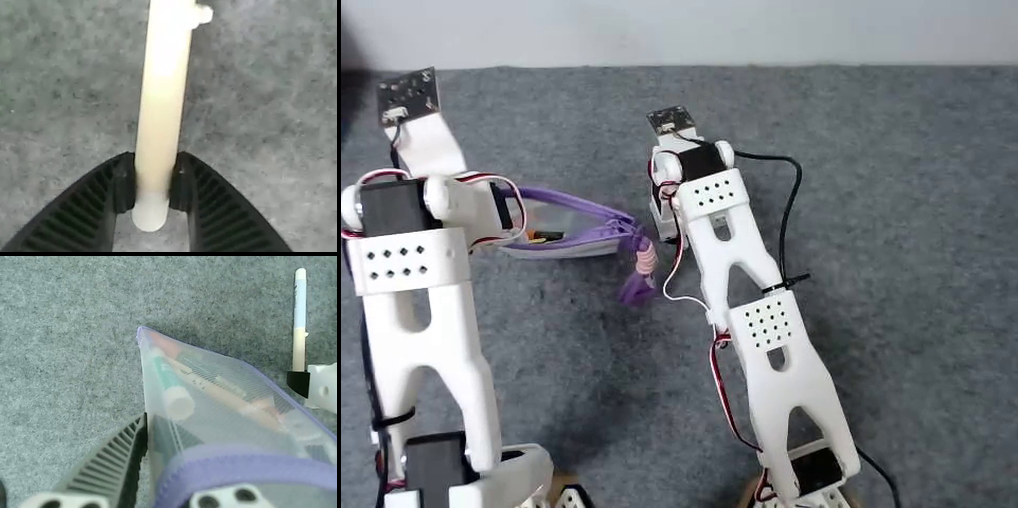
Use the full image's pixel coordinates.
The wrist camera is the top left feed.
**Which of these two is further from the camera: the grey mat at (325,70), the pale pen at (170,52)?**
The grey mat.

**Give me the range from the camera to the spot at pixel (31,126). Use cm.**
Around 14.1 centimeters.

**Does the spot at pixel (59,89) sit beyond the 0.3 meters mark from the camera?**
No.

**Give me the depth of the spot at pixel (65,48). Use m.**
Around 0.131 meters.

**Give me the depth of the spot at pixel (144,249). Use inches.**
Around 6.1 inches.

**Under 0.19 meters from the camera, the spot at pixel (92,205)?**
Yes.

